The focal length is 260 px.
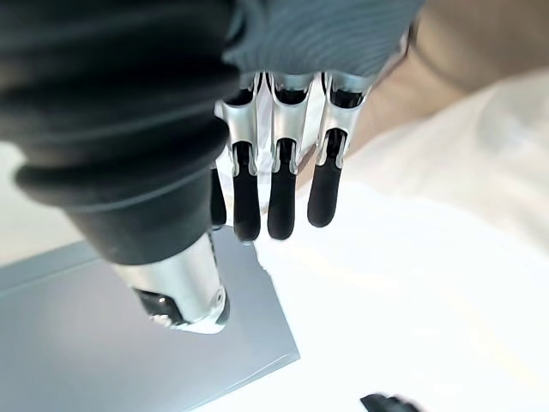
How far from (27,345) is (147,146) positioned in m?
1.471

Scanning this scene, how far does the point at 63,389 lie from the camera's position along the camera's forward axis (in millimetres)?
1028

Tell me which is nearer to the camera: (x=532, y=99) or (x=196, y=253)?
(x=196, y=253)

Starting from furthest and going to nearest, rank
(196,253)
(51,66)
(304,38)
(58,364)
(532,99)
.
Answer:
(58,364) → (532,99) → (196,253) → (304,38) → (51,66)

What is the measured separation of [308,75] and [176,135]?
53 mm

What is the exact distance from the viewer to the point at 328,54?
6.8cm

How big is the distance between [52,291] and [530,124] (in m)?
1.466

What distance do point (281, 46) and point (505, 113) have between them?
231mm

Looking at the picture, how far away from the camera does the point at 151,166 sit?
5.6cm

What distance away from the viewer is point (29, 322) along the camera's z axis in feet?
3.441

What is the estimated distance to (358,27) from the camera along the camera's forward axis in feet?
0.205

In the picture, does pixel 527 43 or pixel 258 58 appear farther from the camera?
pixel 527 43

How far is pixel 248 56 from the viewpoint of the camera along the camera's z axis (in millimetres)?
61

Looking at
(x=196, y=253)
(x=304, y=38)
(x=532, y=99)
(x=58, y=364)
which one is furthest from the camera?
(x=58, y=364)

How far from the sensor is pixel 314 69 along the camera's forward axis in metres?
0.073

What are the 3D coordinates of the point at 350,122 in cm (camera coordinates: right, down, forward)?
(4.1, -4.6, 12.6)

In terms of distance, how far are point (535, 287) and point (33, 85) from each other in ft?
1.013

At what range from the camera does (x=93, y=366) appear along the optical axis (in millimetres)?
1055

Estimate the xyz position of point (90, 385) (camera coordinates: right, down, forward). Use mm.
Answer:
(-721, 695, 1043)

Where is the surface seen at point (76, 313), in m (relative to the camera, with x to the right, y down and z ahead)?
(-0.798, 0.412, 1.078)

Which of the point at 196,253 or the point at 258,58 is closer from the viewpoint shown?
the point at 258,58

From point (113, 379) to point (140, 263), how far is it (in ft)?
4.343

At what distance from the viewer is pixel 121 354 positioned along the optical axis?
107.5 centimetres
